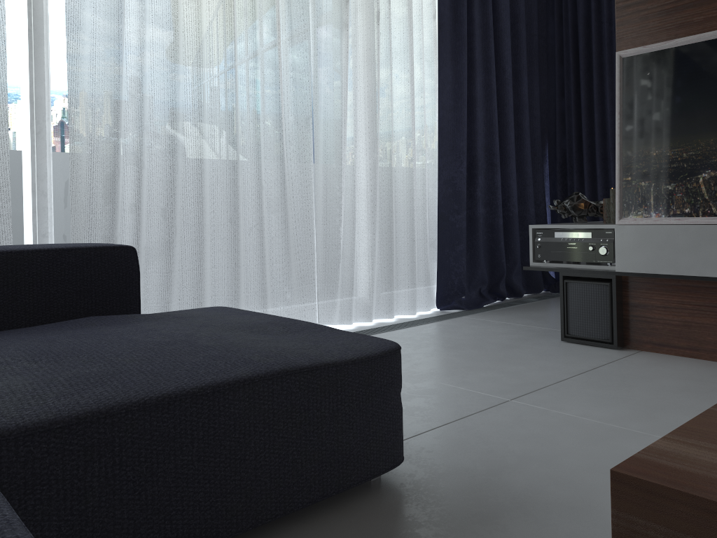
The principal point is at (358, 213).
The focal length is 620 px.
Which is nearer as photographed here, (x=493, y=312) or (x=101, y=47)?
(x=101, y=47)

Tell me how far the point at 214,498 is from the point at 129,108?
1776 mm

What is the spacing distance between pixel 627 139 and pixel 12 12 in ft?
7.83

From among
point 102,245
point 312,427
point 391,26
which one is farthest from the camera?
point 391,26

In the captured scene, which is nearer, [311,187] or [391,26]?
[311,187]

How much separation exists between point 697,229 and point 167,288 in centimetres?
202

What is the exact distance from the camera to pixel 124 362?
109 centimetres

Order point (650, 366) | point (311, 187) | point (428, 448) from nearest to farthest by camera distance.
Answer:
1. point (428, 448)
2. point (650, 366)
3. point (311, 187)

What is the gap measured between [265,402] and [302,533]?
26cm

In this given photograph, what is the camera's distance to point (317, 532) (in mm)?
1114

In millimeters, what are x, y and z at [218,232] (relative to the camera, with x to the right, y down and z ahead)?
(-600, 82, 2655)

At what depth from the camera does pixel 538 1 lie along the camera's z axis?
4332mm

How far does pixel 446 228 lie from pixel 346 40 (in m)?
1.24

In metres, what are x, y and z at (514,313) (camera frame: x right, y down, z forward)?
(0.87, 0.55, 3.44)

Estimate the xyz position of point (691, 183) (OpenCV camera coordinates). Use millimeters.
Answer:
(1232, -111, 2289)

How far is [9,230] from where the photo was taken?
215cm

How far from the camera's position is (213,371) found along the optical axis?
1068 mm

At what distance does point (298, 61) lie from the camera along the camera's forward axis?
294 centimetres

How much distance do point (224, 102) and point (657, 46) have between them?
1757mm

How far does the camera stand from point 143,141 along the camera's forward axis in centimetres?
240

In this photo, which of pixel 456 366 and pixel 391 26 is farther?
pixel 391 26

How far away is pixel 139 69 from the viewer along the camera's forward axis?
2.40m

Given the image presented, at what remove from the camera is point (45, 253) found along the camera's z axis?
1622mm
